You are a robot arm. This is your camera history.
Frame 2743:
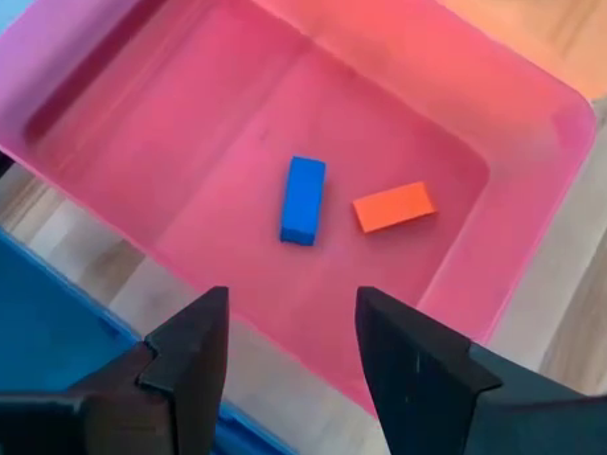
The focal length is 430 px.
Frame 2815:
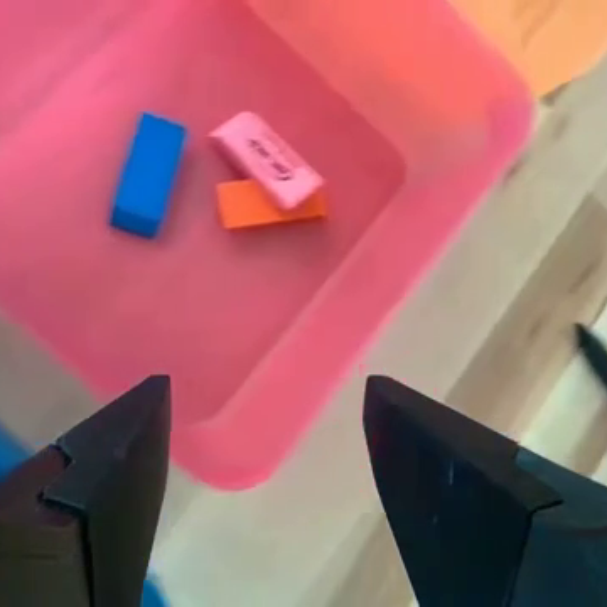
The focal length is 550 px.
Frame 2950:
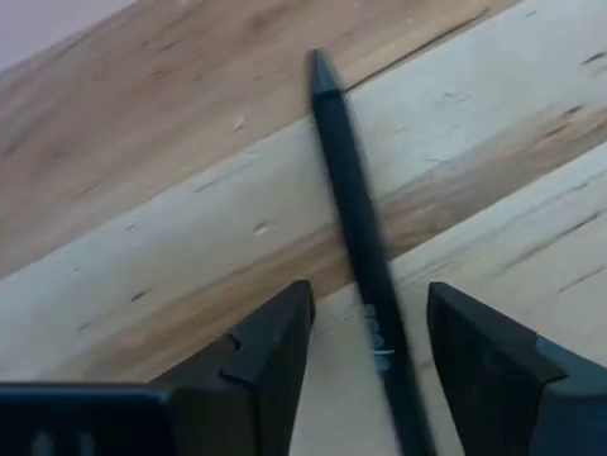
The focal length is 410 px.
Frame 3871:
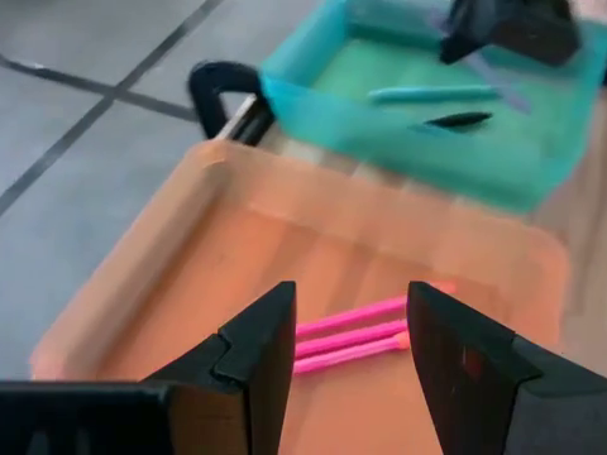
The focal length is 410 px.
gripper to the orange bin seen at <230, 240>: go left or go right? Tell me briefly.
I'm going with left.
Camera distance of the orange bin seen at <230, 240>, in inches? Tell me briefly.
I'd say 12.8 in.
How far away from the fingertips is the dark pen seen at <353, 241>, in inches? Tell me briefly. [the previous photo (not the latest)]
I'd put it at 0.7 in.
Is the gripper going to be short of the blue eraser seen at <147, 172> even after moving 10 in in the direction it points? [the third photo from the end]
No.
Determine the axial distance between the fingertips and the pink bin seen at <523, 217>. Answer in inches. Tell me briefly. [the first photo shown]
Close to 4.3 in.
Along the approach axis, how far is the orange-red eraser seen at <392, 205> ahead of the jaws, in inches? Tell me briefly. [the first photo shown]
Looks like 5.6 in.
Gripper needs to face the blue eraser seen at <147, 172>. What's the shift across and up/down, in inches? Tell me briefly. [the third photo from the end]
That's 1.7 in left and 1.2 in up.
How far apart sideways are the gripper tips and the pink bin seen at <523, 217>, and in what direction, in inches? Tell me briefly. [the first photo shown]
My estimate is 4.8 in right.
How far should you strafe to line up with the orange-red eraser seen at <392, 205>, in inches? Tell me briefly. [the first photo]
2.6 in right or so.
